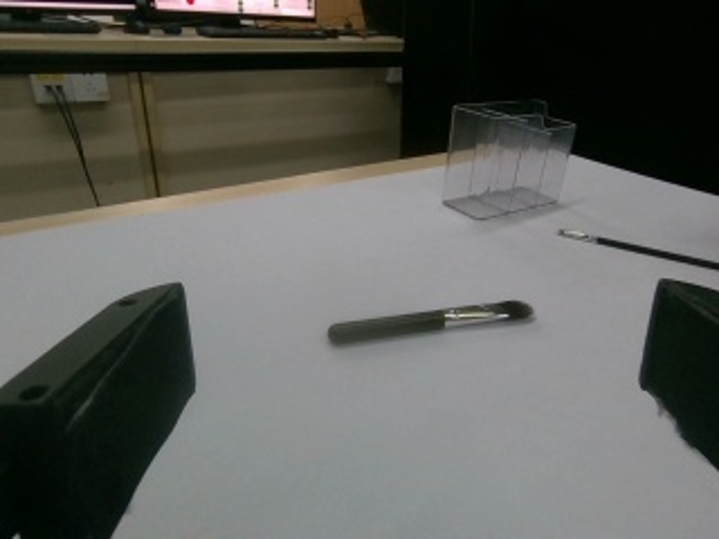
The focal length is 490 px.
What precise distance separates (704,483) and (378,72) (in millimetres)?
1781

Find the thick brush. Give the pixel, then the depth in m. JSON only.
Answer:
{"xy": [430, 322], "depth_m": 0.309}

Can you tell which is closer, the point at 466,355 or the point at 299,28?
the point at 466,355

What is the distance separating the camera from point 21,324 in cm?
29.7

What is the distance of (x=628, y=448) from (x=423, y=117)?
53.12 inches

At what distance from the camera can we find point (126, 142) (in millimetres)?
1410

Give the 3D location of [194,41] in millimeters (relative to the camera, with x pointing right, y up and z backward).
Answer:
(-418, 578, -1238)

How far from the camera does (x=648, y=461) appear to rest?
0.742 ft

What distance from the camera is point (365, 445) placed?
22.8cm

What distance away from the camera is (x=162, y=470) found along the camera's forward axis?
8.32 inches

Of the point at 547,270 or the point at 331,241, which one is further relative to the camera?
the point at 331,241

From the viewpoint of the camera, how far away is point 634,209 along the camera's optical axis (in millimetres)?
524

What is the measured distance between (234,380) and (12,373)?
0.383 ft

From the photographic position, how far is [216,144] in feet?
5.159

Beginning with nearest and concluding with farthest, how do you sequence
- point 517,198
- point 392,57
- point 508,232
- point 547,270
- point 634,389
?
point 634,389, point 547,270, point 508,232, point 517,198, point 392,57

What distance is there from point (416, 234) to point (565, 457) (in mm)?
250

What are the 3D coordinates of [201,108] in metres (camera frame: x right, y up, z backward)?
(-0.485, 0.492, -1.500)

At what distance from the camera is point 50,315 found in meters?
0.307
